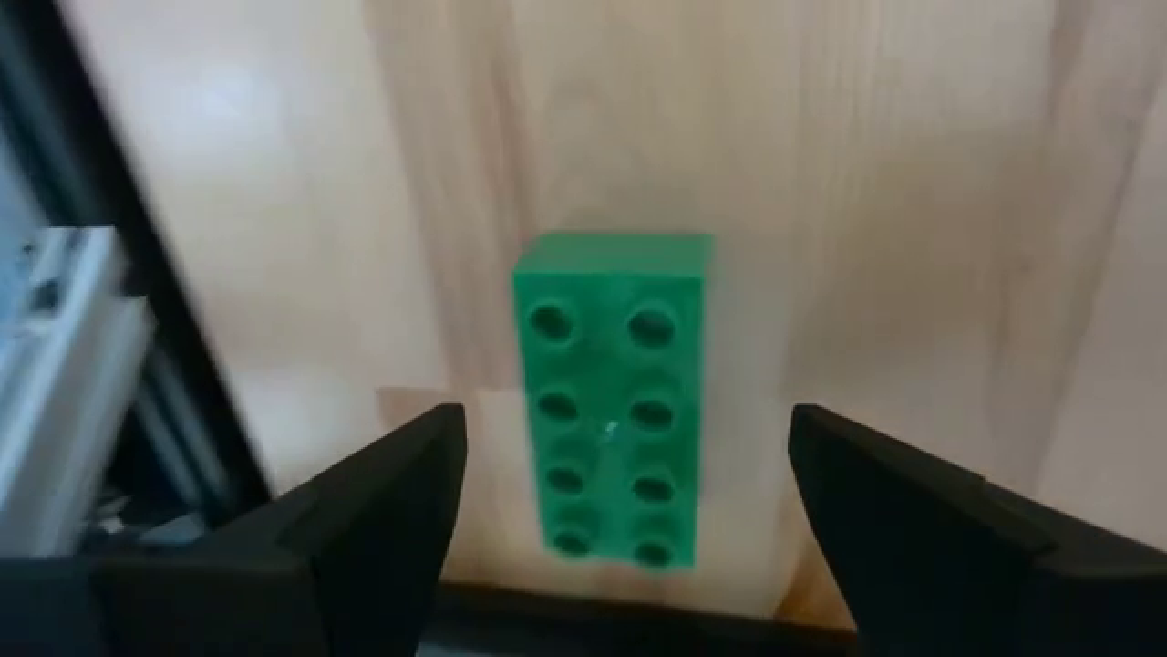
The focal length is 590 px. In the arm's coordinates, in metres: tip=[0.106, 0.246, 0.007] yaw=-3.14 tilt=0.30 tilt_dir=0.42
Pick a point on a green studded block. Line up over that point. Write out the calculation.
Green studded block: pixel (613, 420)
Where the gripper would land: (637, 423)
Offset right in the picture ≈ -0.003 m
Offset up in the picture ≈ 0.005 m
Picture right, in the arm's axes = (cos(yaw), sin(yaw)) = (cos(-3.14), sin(-3.14)) = (-1.000, -0.002)
Picture up, in the arm's axes = (-sin(yaw), cos(yaw)) = (0.002, -1.000)
Move = offset right * picture right + offset up * picture up = -0.003 * (-1.000, -0.002) + 0.005 * (0.002, -1.000) = (0.003, -0.005) m
Goal = tip + move = (0.106, 0.246) + (0.003, -0.005) = (0.109, 0.241) m
Length of the move = sqrt(0.003^2 + (-0.005)^2) = 0.006 m
Lined up already (within 0.02 m)? 0.006 < 0.02, so yes
